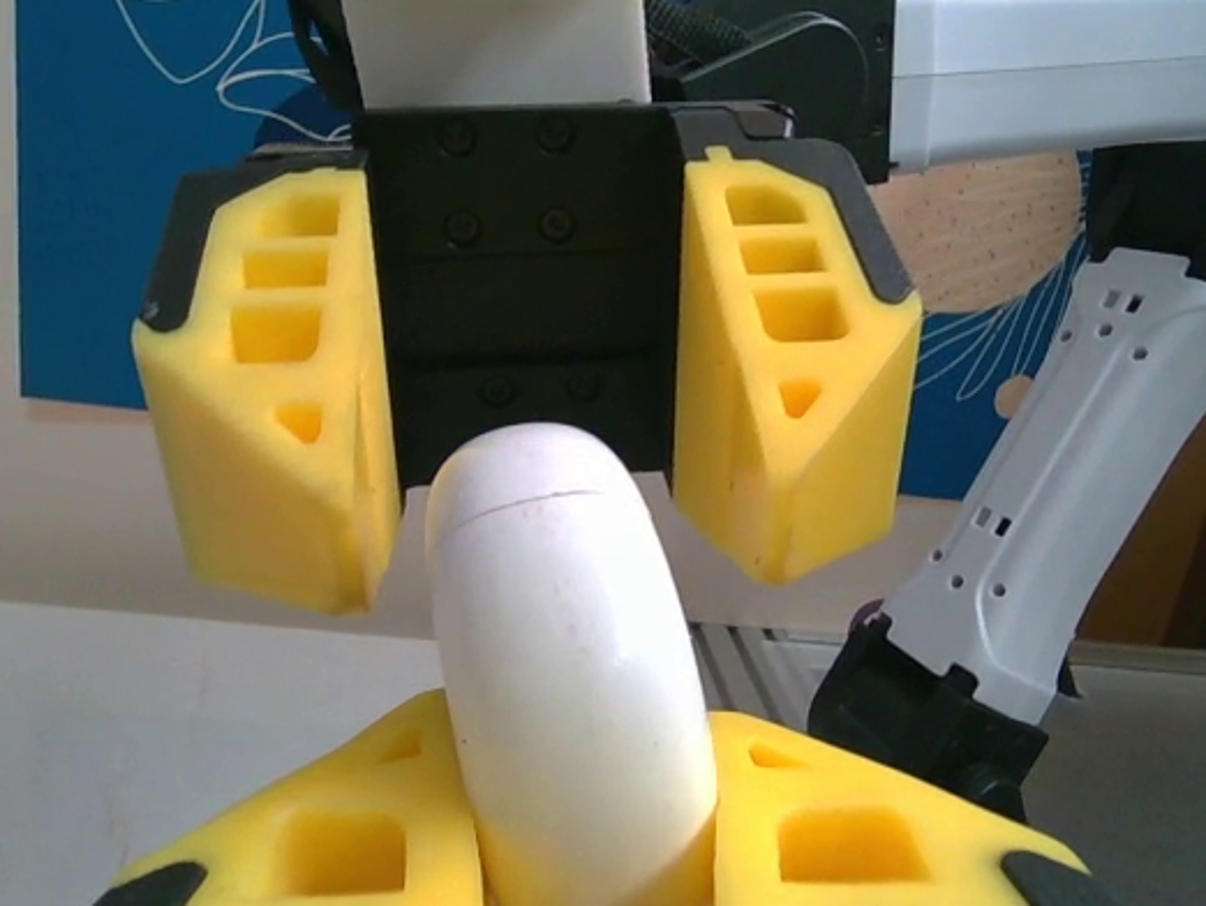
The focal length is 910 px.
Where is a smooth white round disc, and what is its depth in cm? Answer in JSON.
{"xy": [564, 682], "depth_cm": 6.4}
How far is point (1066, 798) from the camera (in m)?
0.570
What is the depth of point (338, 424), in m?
0.093
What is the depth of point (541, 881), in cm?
6.3
